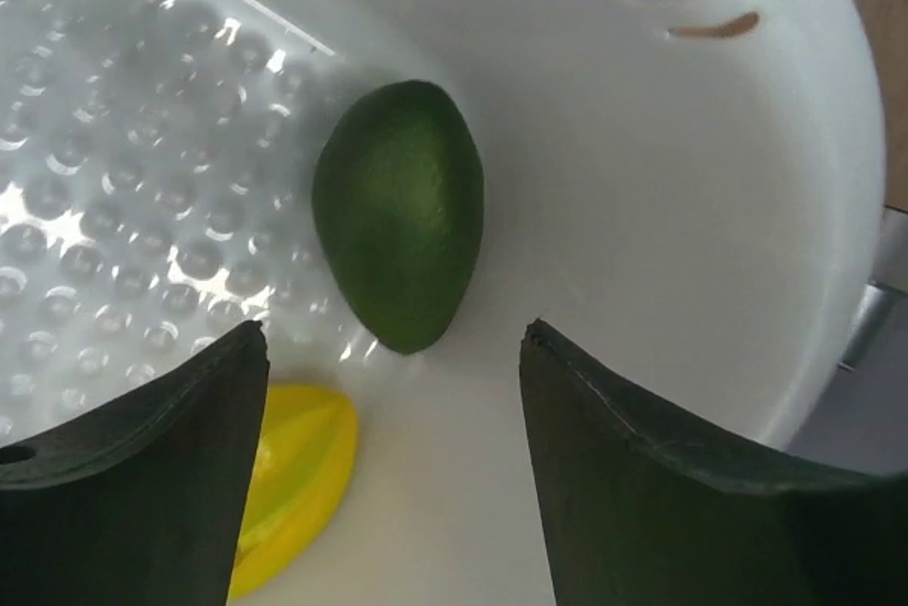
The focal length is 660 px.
Question: Is the white perforated plastic basket at (x=66, y=55) more or less of a hazard to an arm working on the left side of the view than to one on the right?
Answer: more

Question: If only the left half of the picture were kept, would the part of the white perforated plastic basket at (x=66, y=55) be cropped out?
Answer: no

